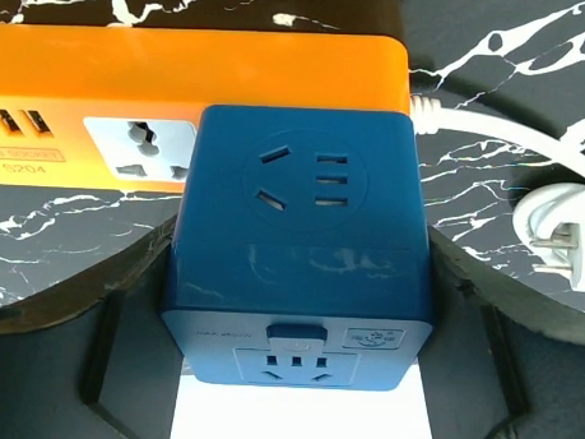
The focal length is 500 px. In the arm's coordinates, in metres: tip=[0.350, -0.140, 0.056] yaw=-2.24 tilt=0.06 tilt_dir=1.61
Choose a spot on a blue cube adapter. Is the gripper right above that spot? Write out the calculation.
Blue cube adapter: at (298, 232)
Where the gripper would land: (303, 226)
Gap right in the image: about 0.000 m
Gap up in the image: about 0.032 m
Image right, in the arm's axes = (cos(yaw), sin(yaw)) = (cos(-2.24), sin(-2.24)) = (-0.620, -0.784)
Image up, in the arm's axes = (-sin(yaw), cos(yaw)) = (0.784, -0.620)
Move = gap right * image right + gap up * image up = 0.000 * (-0.620, -0.784) + 0.032 * (0.784, -0.620) = (0.025, -0.020) m
Goal = tip + move = (0.350, -0.140) + (0.025, -0.020) = (0.375, -0.160) m
Length of the move = sqrt(0.025^2 + (-0.020)^2) = 0.032 m
Lined up (within 0.02 m)? 0.032 >= 0.02, so no
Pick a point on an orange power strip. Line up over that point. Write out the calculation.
Orange power strip: at (55, 93)
Where the gripper would land: (303, 226)
Gap right in the image: about -0.072 m
Gap up in the image: about 0.031 m
Image right, in the arm's axes = (cos(yaw), sin(yaw)) = (cos(-2.24), sin(-2.24)) = (-0.620, -0.784)
Image up, in the arm's axes = (-sin(yaw), cos(yaw)) = (0.784, -0.620)
Move = gap right * image right + gap up * image up = -0.072 * (-0.620, -0.784) + 0.031 * (0.784, -0.620) = (0.069, 0.037) m
Goal = tip + move = (0.350, -0.140) + (0.069, 0.037) = (0.419, -0.103) m
Length of the move = sqrt(0.069^2 + 0.037^2) = 0.078 m
Lined up to begin with (within 0.02 m)? 0.078 >= 0.02, so no
